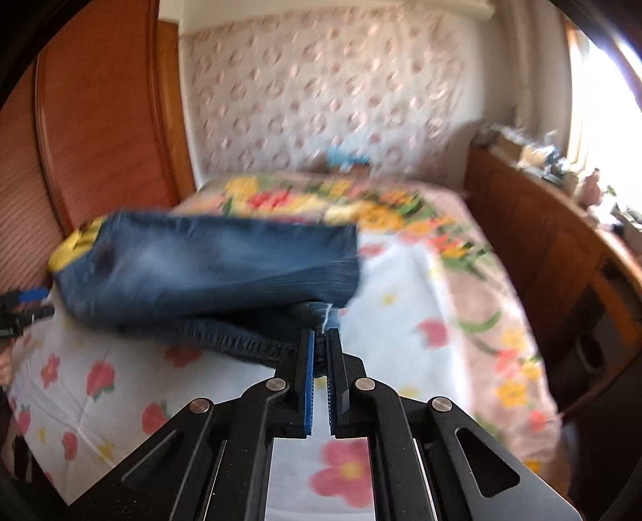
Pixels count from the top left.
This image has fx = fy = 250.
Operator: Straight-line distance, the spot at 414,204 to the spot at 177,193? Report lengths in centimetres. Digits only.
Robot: 127.7
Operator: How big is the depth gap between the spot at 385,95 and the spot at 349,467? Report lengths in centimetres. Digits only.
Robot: 127.8
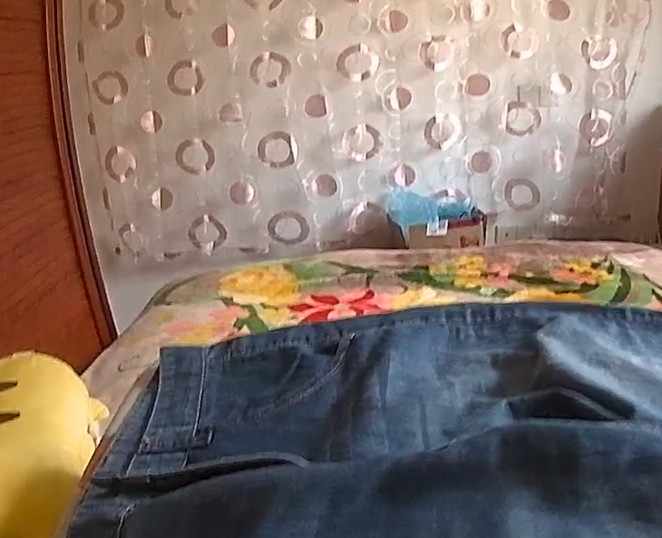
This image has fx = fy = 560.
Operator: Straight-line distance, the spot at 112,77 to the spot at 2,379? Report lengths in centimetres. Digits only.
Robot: 162.8
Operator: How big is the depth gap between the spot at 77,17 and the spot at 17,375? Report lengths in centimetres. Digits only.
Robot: 120.8
